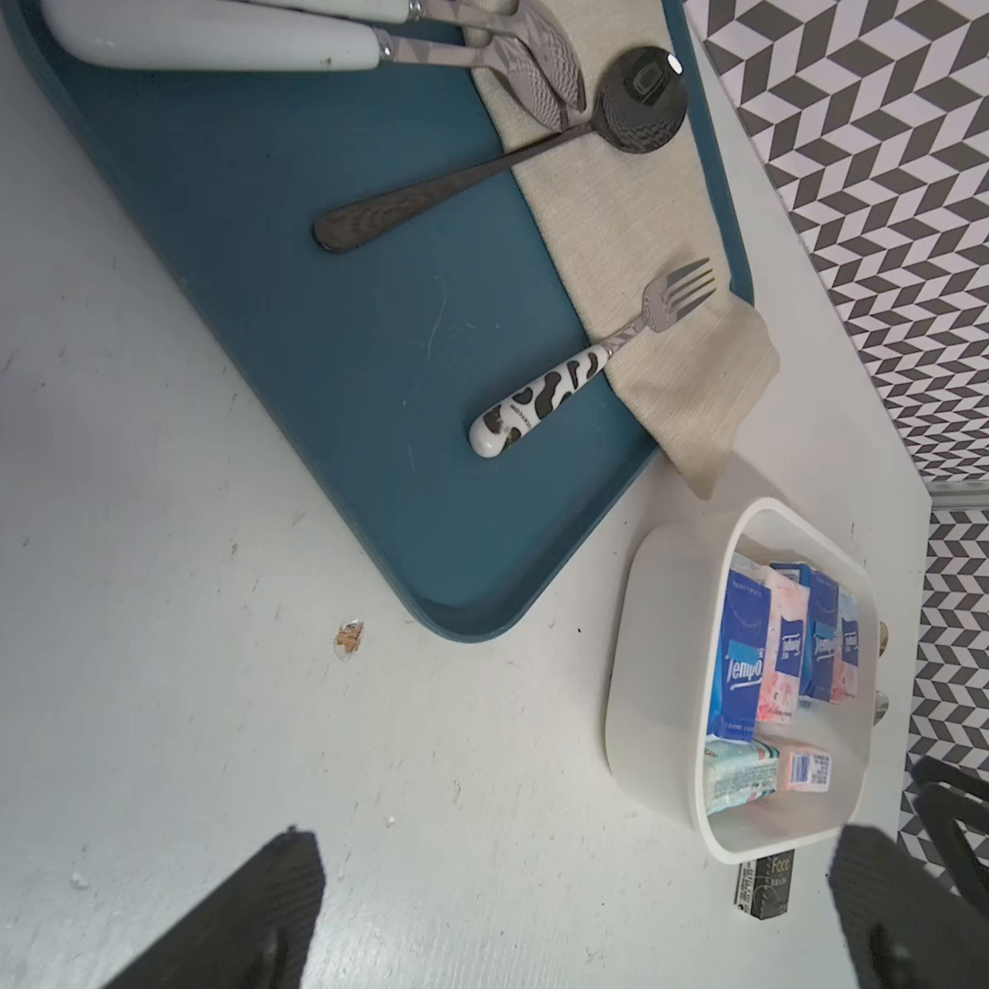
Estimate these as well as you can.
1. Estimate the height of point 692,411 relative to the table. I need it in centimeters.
3
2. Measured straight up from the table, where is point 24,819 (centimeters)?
0
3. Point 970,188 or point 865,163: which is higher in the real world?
point 970,188
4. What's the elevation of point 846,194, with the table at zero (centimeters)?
3
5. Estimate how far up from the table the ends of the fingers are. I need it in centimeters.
12
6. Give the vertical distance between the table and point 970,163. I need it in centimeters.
11
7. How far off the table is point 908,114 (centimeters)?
9
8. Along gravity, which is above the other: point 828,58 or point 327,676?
point 828,58
